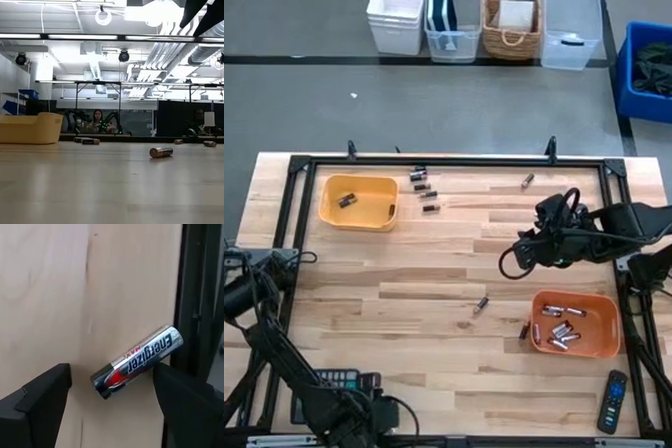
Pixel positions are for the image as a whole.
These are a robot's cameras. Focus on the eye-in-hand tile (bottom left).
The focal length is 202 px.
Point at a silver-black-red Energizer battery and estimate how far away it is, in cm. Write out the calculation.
Location: (137, 361)
Edges: (95, 390), (178, 331)
Apparent size = √((178 - 95)² + (390 - 331)²) = 102 px
Actual size ≈ 5.1 cm
Depth = focal length × actual size / apparent size = 202 × 5.1 / 102 = 10.1 cm
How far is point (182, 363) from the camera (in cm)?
10.6
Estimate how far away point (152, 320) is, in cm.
10.6
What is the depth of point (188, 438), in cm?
7.5
